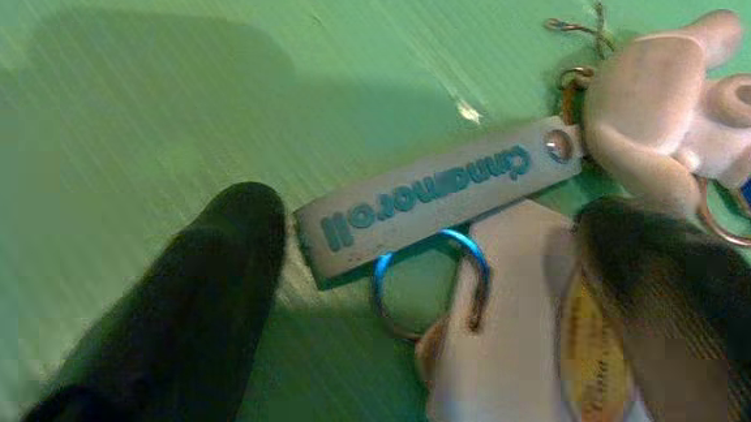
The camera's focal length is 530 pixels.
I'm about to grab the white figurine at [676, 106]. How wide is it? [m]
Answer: 0.033 metres
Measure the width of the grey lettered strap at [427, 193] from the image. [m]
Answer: 0.015 metres
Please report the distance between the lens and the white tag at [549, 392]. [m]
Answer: 0.097 metres
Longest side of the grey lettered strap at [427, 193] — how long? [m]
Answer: 0.065 metres
